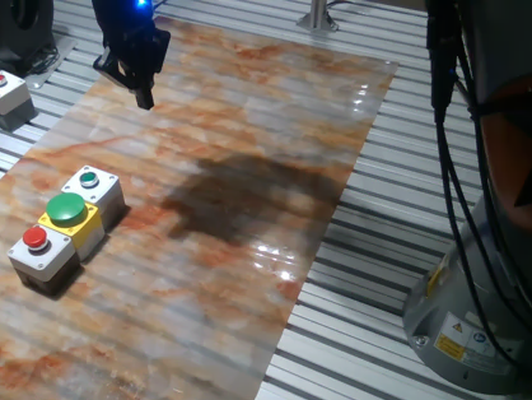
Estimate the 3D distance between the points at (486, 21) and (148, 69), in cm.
46.2
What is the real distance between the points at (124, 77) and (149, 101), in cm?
7.1
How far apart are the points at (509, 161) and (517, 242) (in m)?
0.088
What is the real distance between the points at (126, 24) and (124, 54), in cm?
4.4
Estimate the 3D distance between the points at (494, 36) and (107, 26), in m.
0.462
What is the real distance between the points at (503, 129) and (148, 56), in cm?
47.6
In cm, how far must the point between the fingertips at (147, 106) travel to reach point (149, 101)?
1.0
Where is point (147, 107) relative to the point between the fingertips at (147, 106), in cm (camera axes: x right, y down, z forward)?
0.2, 0.5, -1.4
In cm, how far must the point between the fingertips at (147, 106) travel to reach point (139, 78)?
5.5
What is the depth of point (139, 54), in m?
0.780
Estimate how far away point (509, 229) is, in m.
0.541
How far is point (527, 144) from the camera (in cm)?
48.8
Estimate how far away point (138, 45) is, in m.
0.769
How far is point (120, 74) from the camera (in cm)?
77.2
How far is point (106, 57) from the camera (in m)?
0.756
